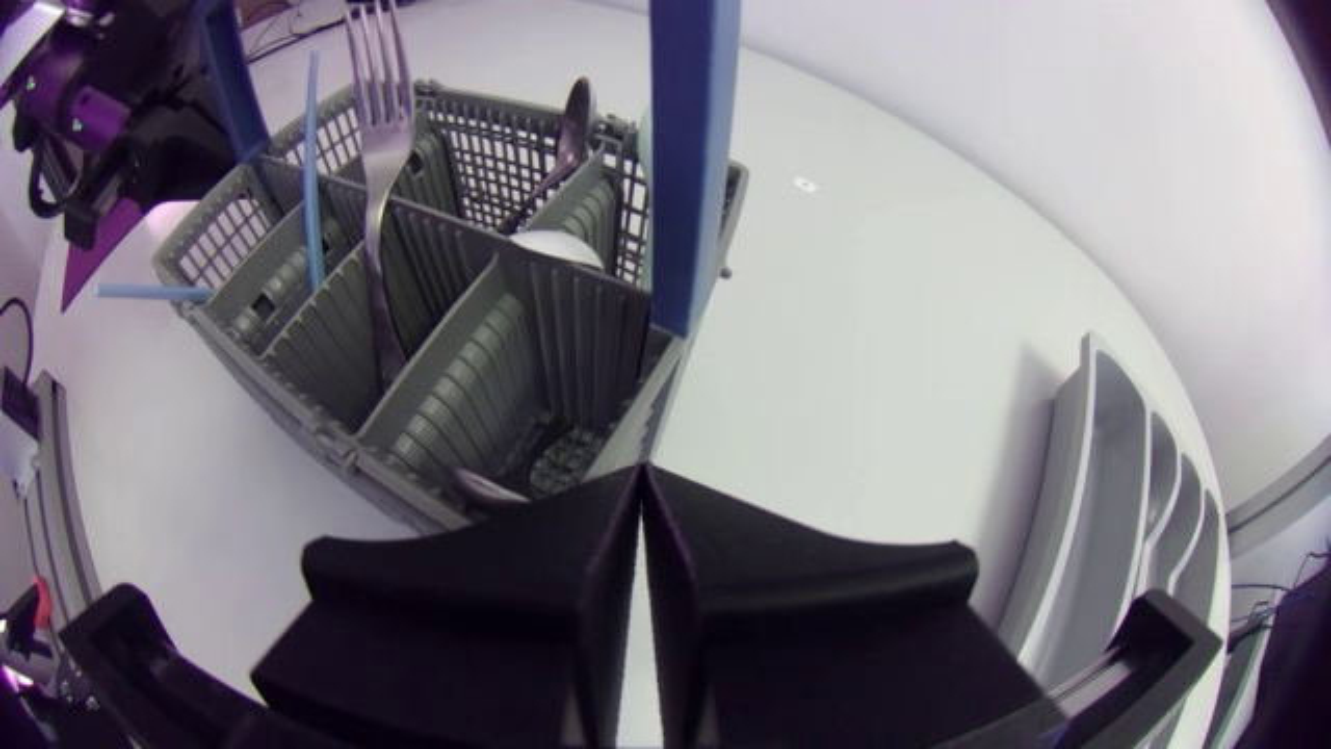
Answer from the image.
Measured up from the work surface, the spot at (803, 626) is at 6.5 inches.
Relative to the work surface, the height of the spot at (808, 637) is 6.4 inches.
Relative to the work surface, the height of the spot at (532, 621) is 6.4 inches.
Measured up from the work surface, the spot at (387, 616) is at 6.3 inches.
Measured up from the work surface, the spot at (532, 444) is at 0.0 inches.
